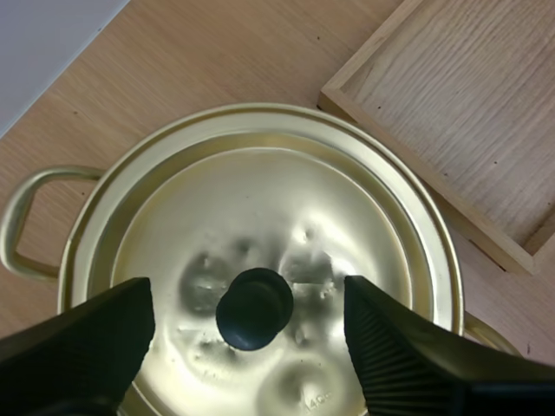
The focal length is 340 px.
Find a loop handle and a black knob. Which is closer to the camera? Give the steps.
Loop handle: at (22, 221), depth: about 13.5 cm
Black knob: at (253, 308), depth: about 11.4 cm
Compare the depths: 11.4 < 13.5
Closer to the camera: black knob
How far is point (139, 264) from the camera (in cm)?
14.8
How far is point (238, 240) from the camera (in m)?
0.143
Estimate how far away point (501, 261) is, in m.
0.201
